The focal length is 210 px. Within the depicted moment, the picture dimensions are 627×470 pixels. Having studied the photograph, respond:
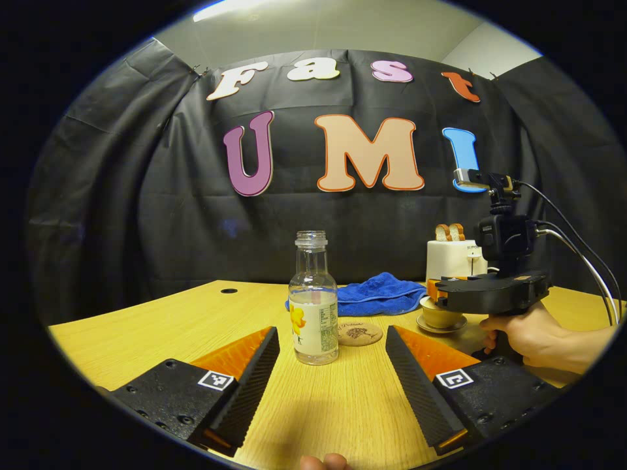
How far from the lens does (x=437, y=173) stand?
577 millimetres

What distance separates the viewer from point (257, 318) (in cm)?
41.3

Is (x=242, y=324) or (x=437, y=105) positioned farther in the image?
(x=437, y=105)

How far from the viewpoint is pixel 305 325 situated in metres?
0.226

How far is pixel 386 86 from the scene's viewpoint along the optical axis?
583mm

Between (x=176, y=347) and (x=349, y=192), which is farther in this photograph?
(x=349, y=192)

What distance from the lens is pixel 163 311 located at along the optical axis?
0.402 metres

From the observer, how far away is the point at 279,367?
0.230 metres

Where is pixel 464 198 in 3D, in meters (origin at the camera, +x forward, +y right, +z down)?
(0.549, 0.495, -0.143)

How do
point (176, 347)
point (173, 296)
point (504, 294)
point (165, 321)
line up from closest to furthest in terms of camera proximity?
point (504, 294) < point (176, 347) < point (165, 321) < point (173, 296)

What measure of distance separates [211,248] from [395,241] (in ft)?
2.032

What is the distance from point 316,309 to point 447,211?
591 millimetres

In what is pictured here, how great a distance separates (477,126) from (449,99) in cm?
16.9

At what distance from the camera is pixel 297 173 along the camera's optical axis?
0.627 meters

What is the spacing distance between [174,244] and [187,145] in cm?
46.1

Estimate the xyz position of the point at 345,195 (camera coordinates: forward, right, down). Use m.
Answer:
(0.616, 0.097, -0.136)

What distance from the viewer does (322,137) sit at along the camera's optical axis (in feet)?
2.014

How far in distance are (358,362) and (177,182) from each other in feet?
2.857

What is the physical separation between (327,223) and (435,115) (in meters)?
0.626

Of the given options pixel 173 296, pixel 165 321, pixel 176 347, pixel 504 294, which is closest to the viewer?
pixel 504 294

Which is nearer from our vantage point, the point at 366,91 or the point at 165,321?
the point at 165,321

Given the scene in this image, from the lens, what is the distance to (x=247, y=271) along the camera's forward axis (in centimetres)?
68.6

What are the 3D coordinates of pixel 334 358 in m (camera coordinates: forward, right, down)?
(0.240, 0.025, 0.192)
